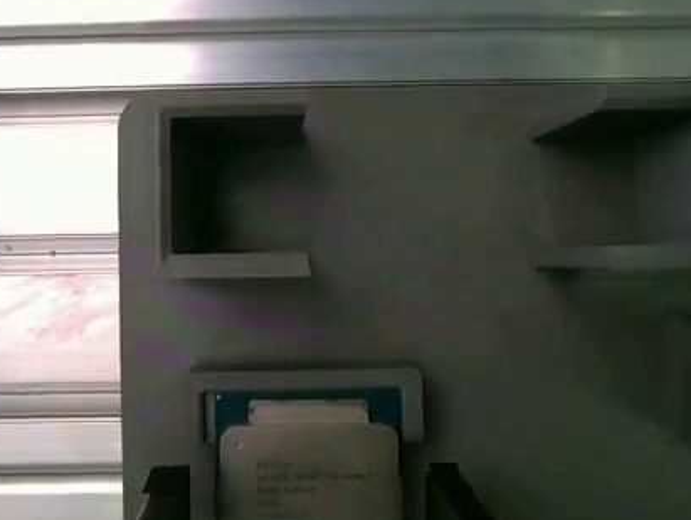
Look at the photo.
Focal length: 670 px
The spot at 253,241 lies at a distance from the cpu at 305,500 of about 2.5 inches.
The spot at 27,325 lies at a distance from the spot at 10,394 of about 0.8 inches.
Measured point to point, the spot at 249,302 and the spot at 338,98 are 2.3 inches apart.
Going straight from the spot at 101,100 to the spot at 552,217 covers 4.9 inches.
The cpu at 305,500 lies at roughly 6.3 inches from the camera.
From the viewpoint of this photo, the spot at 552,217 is 7.1 inches away.
